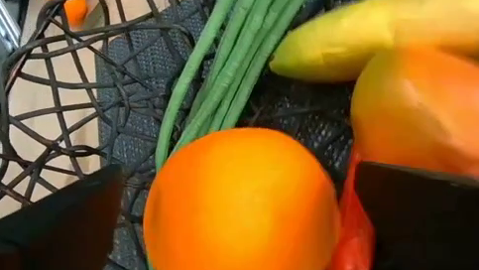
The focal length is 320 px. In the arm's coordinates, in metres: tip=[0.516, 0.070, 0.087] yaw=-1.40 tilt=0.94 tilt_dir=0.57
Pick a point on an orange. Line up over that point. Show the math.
Orange: pixel (240, 214)
Spot straight below the gripper: (248, 178)
Error right in the image ≈ -0.004 m
Error up in the image ≈ -0.012 m
Image right, in the arm's axes = (cos(yaw), sin(yaw)) = (cos(-1.40), sin(-1.40)) = (0.170, -0.985)
Image up, in the arm's axes = (-sin(yaw), cos(yaw)) = (0.985, 0.170)
Move = error right · image right + error up · image up = -0.004 · (0.170, -0.985) + (-0.012) · (0.985, 0.170) = (-0.013, 0.002) m
Goal = tip + move = (0.516, 0.070) + (-0.013, 0.002) = (0.503, 0.072) m
Distance to move = √((-0.013)² + 0.002²) = 0.013 m
Already lined up (within 0.02 m)? 0.013 < 0.02, so yes
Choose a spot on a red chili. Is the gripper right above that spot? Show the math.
Red chili: pixel (353, 238)
Spot straight below the gripper: (248, 178)
Error right in the image ≈ 0.027 m
Error up in the image ≈ -0.017 m
Image right, in the arm's axes = (cos(yaw), sin(yaw)) = (cos(-1.40), sin(-1.40)) = (0.170, -0.985)
Image up, in the arm's axes = (-sin(yaw), cos(yaw)) = (0.985, 0.170)
Move = error right · image right + error up · image up = 0.027 · (0.170, -0.985) + (-0.017) · (0.985, 0.170) = (-0.012, -0.029) m
Goal = tip + move = (0.516, 0.070) + (-0.012, -0.029) = (0.504, 0.041) m
Distance to move = √((-0.012)² + (-0.029)²) = 0.031 m
Lined up (within 0.02 m)? 0.031 ≥ 0.02, so no
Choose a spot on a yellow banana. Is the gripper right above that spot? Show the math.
Yellow banana: pixel (403, 22)
Spot straight below the gripper: (248, 178)
Error right in the image ≈ 0.065 m
Error up in the image ≈ 0.063 m
Image right, in the arm's axes = (cos(yaw), sin(yaw)) = (cos(-1.40), sin(-1.40)) = (0.170, -0.985)
Image up, in the arm's axes = (-sin(yaw), cos(yaw)) = (0.985, 0.170)
Move = error right · image right + error up · image up = 0.065 · (0.170, -0.985) + 0.063 · (0.985, 0.170) = (0.073, -0.053) m
Goal = tip + move = (0.516, 0.070) + (0.073, -0.053) = (0.589, 0.017) m
Distance to move = √(0.073² + (-0.053)²) = 0.090 m
Lined up (within 0.02 m)? 0.090 ≥ 0.02, so no
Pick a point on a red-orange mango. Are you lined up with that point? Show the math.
Red-orange mango: pixel (442, 111)
Spot straight below the gripper: (248, 178)
Error right in the image ≈ 0.065 m
Error up in the image ≈ 0.018 m
Image right, in the arm's axes = (cos(yaw), sin(yaw)) = (cos(-1.40), sin(-1.40)) = (0.170, -0.985)
Image up, in the arm's axes = (-sin(yaw), cos(yaw)) = (0.985, 0.170)
Move = error right · image right + error up · image up = 0.065 · (0.170, -0.985) + 0.018 · (0.985, 0.170) = (0.029, -0.061) m
Goal = tip + move = (0.516, 0.070) + (0.029, -0.061) = (0.545, 0.009) m
Distance to move = √(0.029² + (-0.061)²) = 0.068 m
Lined up (within 0.02 m)? 0.068 ≥ 0.02, so no
